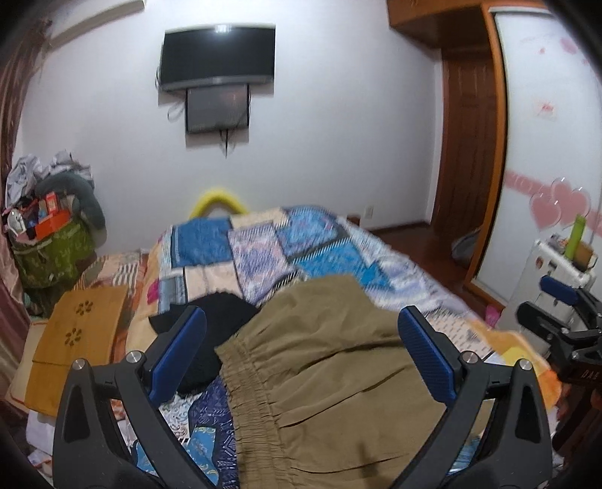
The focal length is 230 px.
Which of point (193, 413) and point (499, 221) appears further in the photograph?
point (499, 221)

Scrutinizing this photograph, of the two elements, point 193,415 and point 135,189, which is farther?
point 135,189

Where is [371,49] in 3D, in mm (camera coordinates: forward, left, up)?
(1319, -559, 1567)

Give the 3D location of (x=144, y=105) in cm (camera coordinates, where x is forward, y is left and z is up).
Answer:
(99.3, 97.7, 85.2)

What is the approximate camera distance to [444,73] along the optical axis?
152.1 cm

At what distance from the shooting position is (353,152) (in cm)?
167.5

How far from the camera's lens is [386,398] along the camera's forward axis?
230 mm

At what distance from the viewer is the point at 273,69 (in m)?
1.15

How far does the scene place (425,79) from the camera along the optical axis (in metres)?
1.60

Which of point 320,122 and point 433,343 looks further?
point 320,122

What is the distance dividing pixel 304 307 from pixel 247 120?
1.25 metres

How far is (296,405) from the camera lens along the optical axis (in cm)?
22.5

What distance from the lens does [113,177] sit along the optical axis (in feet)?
3.56

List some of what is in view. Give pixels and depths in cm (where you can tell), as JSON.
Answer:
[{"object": "bed", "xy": [210, 241], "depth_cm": 72.9}, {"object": "black garment", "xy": [210, 335]}, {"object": "gathered waistband", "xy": [248, 391], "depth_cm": 26.0}, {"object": "khaki pants", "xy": [327, 376], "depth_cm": 27.0}]

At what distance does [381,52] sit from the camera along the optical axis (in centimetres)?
135.5

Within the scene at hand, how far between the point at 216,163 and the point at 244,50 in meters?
0.77

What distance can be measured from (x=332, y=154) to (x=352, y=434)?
5.537ft

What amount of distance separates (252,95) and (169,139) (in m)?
0.59
